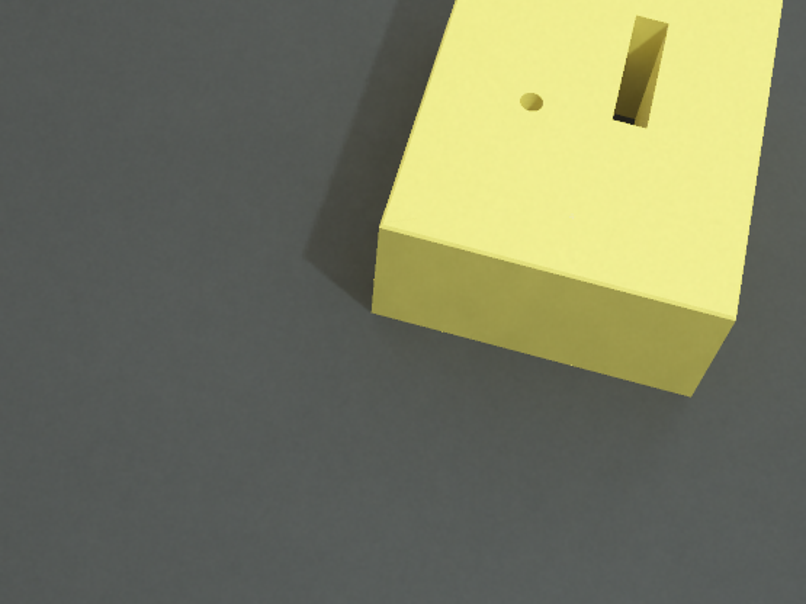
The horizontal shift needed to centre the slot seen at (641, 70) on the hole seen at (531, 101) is 0.9 inches.
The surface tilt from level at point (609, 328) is 90°.
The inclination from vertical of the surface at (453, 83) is 90°.
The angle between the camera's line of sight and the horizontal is 59°.
